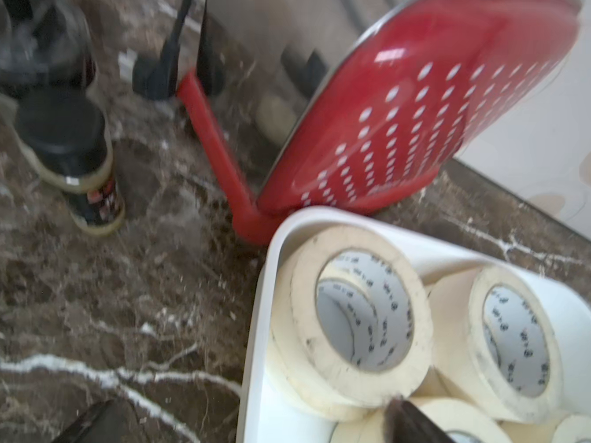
Prompt: After mirroring the image left-to-right, on which side of the gripper, left or right, would the marble at x=3, y=320 sit?
Response: Right

Prompt: From the camera's angle, does the marble at x=3, y=320 head right if it's pushed away from the art tape roll at x=482, y=367?
Response: No

